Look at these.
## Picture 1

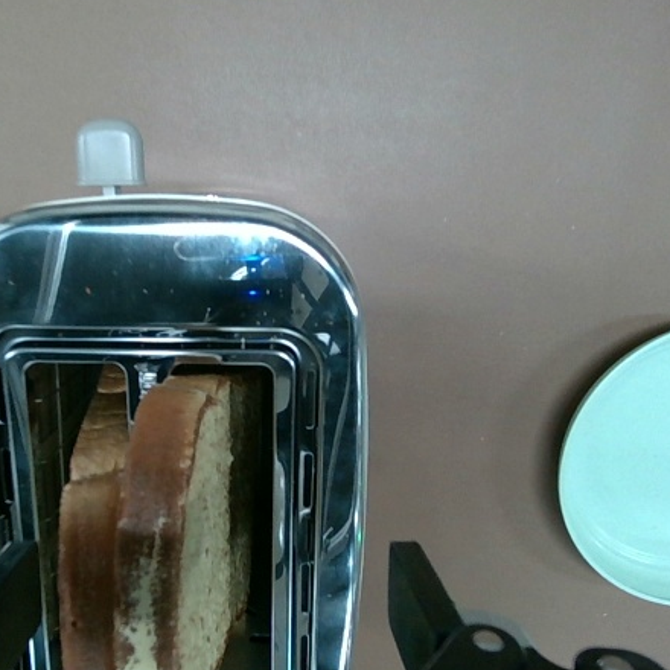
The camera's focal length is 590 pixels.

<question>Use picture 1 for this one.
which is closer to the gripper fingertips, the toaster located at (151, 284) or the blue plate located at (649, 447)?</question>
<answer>The toaster</answer>
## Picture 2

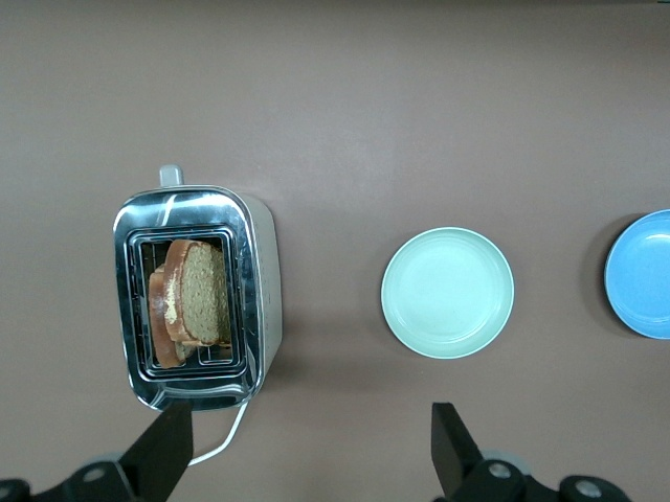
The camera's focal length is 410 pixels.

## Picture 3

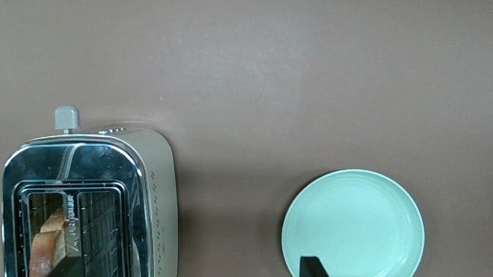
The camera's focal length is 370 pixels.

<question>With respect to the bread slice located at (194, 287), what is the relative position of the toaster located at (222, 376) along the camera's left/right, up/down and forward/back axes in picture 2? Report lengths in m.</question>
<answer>Right by 0.017 metres, down by 0.101 metres, forward by 0.038 metres</answer>
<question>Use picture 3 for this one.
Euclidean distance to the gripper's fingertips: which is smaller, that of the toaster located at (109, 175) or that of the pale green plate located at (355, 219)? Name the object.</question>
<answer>The toaster</answer>
